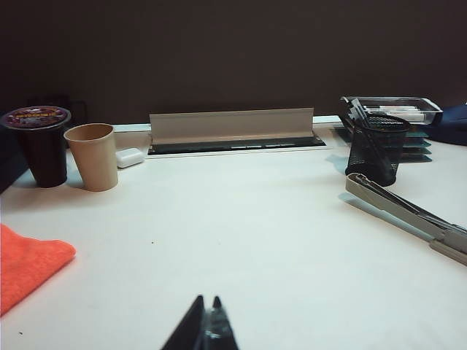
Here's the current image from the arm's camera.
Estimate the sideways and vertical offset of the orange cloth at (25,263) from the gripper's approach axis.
You'd move 0.227 meters to the left and 0.181 meters down.
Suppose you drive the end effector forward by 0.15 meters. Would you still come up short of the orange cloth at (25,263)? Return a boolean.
True
